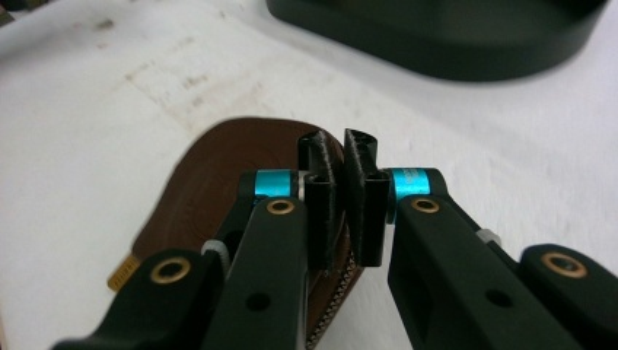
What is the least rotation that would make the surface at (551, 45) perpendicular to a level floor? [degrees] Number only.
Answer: 0
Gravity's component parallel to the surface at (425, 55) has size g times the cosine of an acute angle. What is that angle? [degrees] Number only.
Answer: 1
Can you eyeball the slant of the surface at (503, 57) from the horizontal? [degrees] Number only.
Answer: 89
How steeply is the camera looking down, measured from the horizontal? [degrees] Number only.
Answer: 51
